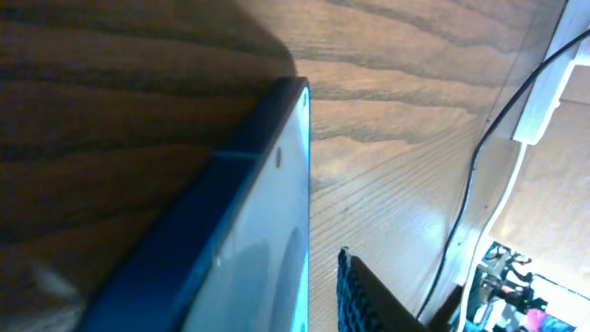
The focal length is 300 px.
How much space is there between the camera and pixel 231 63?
0.067 meters

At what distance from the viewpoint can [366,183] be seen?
0.137 m

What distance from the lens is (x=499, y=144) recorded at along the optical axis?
13.46 inches

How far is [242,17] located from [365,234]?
12.6 centimetres

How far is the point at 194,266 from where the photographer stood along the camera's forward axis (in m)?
0.053

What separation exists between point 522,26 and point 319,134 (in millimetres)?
232

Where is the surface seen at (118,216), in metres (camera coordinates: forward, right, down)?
(0.061, -0.037, 0.010)

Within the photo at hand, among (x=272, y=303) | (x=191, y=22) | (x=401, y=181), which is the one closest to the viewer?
(x=191, y=22)

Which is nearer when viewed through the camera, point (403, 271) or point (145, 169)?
point (145, 169)

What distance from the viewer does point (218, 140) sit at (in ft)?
0.235

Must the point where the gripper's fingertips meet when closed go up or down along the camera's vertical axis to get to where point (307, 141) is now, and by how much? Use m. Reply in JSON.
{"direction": "up", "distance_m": 0.041}

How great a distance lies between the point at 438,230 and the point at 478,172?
3.41 inches

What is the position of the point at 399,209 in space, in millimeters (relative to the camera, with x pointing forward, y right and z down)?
(182, 62, 27)

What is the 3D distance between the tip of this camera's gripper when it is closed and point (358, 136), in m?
0.056

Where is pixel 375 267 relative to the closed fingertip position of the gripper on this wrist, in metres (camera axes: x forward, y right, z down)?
(0.096, 0.051, 0.031)

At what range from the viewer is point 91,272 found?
62 mm

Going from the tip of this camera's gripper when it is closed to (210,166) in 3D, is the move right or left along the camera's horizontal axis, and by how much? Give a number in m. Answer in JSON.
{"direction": "left", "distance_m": 0.019}

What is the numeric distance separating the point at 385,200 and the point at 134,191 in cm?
12.9

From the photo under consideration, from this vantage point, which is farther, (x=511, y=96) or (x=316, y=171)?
(x=511, y=96)

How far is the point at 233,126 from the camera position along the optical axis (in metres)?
0.074

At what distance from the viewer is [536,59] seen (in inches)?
12.38

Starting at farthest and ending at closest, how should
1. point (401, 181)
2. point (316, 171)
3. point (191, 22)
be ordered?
point (401, 181) → point (316, 171) → point (191, 22)

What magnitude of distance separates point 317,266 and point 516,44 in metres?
0.244

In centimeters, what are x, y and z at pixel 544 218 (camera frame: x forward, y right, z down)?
(74.4, 62.0, 13.1)

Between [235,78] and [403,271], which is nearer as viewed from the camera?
[235,78]

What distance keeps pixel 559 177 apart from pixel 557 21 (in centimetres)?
54.1

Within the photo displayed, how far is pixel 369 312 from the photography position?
2.60 inches
